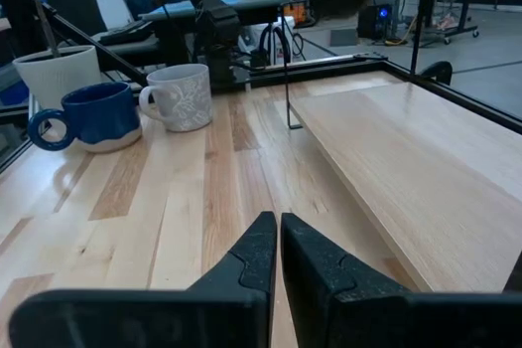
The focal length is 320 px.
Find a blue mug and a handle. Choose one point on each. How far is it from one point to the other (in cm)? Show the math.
Blue mug: at (99, 118), depth ~ 50.7 cm
Handle: at (47, 114), depth ~ 50.6 cm
Difference in the image plane ~ 8.4 cm
Depth difference = 50.7 - 50.6 = 0.1 cm
Distance = sqrt(difference in the image plane**2 + depth difference**2) = sqrt(8.4**2 + 0.1**2) = 8.4 cm
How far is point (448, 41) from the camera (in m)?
4.40
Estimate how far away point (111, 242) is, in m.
0.32
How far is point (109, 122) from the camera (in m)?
0.52
